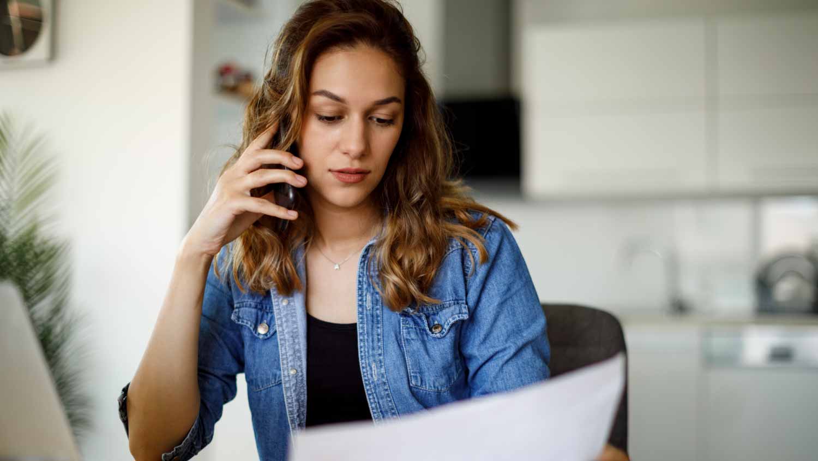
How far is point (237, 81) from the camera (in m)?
2.805
